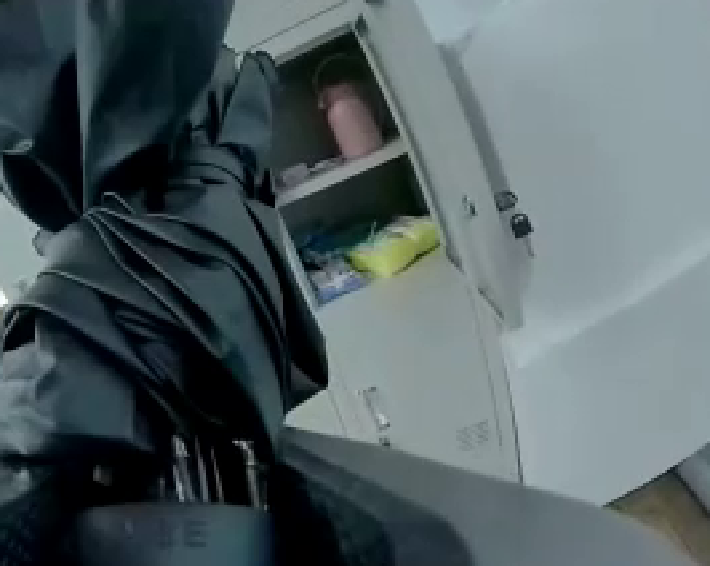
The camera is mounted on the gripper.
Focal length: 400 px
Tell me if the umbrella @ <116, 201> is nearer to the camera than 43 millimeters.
no
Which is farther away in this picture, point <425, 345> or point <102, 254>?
point <425, 345>
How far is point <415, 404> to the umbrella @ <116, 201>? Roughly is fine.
approximately 837 millimeters
